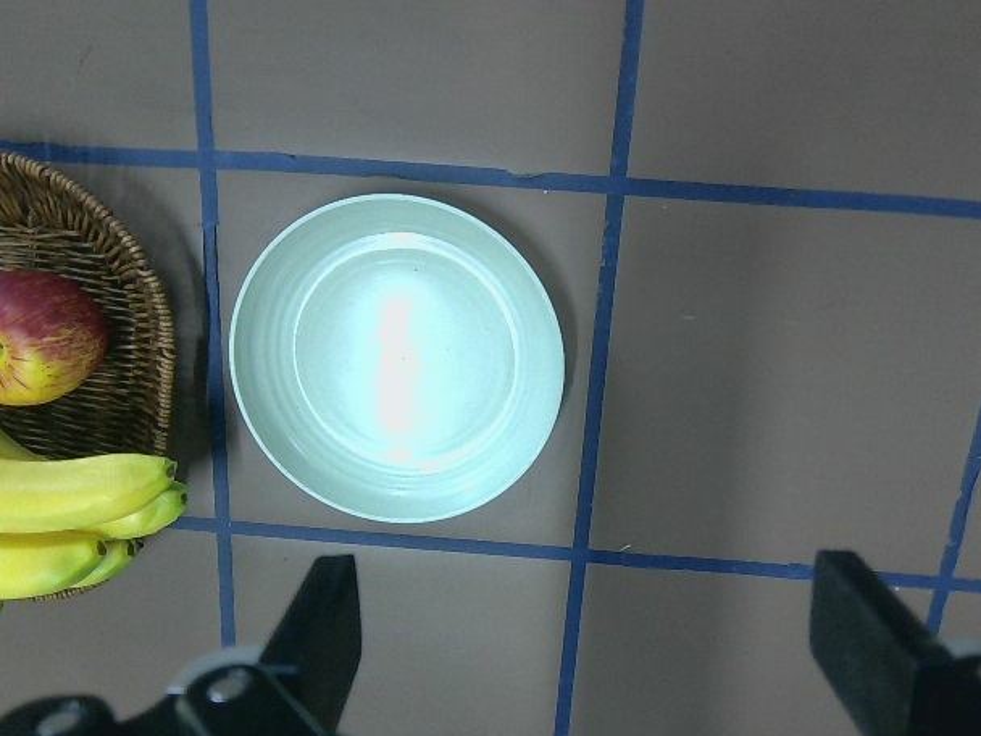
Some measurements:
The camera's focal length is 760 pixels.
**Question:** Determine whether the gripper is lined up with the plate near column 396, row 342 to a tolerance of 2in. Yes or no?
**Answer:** no

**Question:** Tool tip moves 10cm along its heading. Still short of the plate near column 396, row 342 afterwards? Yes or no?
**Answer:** yes

